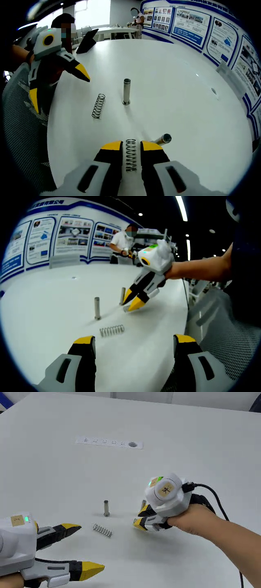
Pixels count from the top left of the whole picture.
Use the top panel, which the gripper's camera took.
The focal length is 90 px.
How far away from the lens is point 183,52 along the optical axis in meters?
0.535

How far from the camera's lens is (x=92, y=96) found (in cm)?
18.3

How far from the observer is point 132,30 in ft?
5.082

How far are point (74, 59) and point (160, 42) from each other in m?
0.778

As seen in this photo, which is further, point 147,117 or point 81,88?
point 81,88

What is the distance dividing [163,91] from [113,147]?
181 millimetres

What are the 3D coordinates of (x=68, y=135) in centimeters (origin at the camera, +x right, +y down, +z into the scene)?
(-12.2, 6.7, 12.0)

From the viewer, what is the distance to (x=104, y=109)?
6.52 inches

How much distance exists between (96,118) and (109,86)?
0.298 feet

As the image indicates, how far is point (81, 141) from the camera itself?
0.120m

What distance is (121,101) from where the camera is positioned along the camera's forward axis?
0.181m

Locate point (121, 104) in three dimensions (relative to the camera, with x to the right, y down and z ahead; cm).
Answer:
(-2.2, 0.8, 17.7)

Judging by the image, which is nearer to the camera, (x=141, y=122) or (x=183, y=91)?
(x=141, y=122)

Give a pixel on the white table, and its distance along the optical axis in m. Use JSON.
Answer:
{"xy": [175, 81], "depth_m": 0.247}

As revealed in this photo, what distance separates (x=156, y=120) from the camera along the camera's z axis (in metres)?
0.161

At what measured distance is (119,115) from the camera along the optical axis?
0.526ft

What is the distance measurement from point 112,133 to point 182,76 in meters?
0.307

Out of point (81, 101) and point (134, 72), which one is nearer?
point (81, 101)
